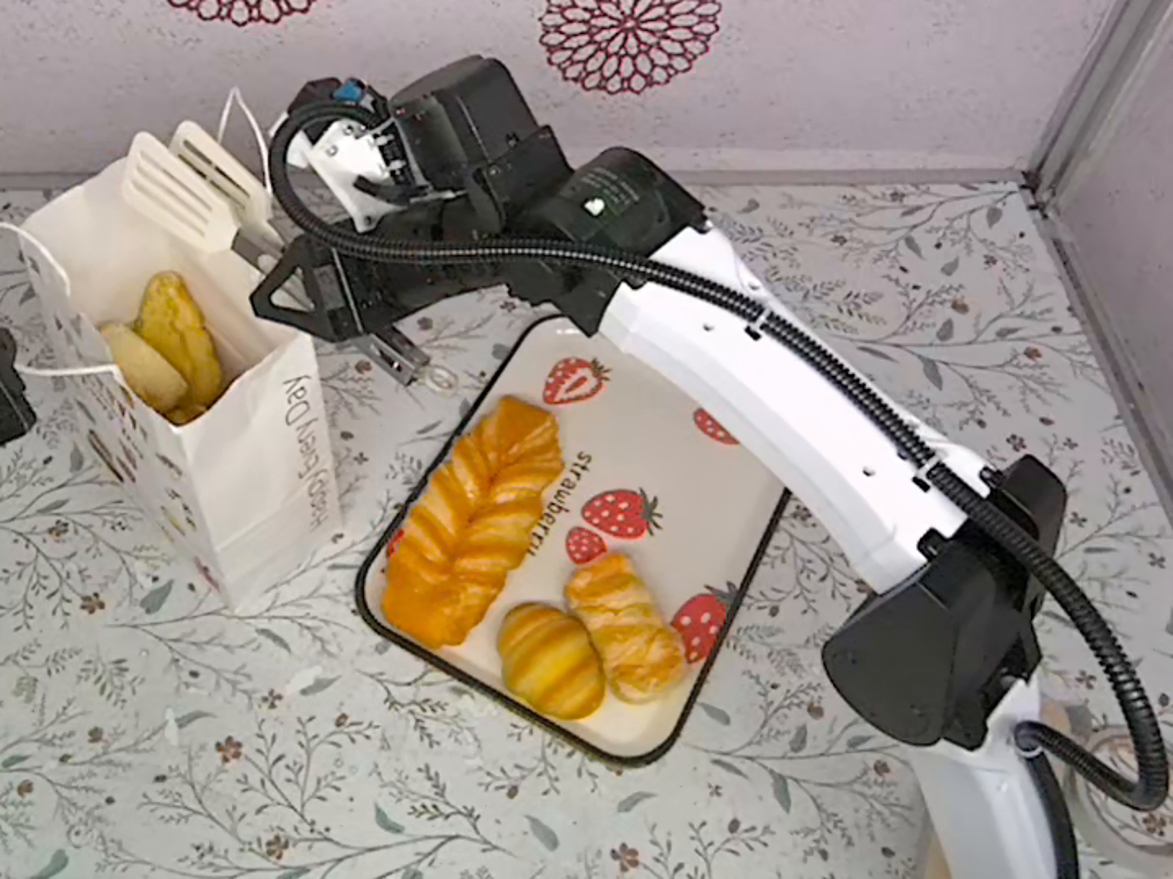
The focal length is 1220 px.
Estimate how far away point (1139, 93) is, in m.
1.16
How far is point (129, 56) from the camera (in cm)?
117.4
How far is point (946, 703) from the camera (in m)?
0.53
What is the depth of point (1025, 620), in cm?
57.5
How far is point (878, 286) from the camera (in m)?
1.16
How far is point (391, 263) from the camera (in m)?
0.69
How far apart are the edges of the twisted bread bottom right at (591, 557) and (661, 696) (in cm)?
11.2
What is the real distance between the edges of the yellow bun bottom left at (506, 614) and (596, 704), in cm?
8.9
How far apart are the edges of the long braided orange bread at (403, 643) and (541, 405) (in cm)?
22.8
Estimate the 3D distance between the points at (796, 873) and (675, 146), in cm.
71.0
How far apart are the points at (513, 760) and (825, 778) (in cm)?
22.2
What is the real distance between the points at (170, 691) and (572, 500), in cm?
35.1
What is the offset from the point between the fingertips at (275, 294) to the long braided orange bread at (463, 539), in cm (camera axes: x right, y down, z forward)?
12.6, 19.2, 17.8
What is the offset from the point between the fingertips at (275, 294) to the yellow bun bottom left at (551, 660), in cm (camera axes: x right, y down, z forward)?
18.7, 26.3, 9.7
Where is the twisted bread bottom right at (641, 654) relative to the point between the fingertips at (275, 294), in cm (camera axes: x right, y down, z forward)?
25.3, 26.0, 10.4
